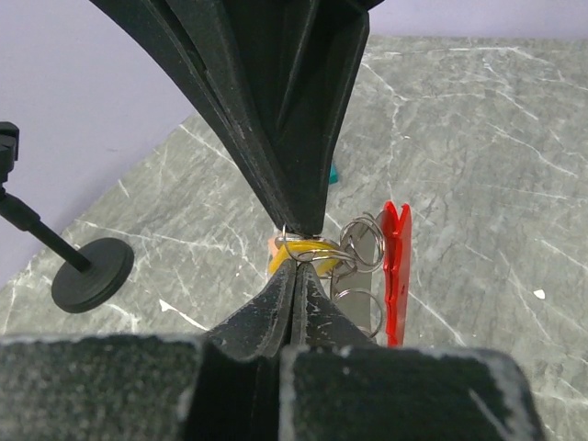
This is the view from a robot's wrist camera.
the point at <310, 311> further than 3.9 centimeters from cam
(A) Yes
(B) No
(A)
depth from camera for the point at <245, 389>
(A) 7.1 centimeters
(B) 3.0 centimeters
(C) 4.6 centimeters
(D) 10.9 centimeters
(C)
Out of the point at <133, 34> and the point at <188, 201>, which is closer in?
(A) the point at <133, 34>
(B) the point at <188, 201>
(A)
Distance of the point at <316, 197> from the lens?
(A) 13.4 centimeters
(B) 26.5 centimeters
(A)
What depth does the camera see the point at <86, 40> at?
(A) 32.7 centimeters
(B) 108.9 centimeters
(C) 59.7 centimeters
(C)
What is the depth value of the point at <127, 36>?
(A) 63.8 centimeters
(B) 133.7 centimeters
(A)
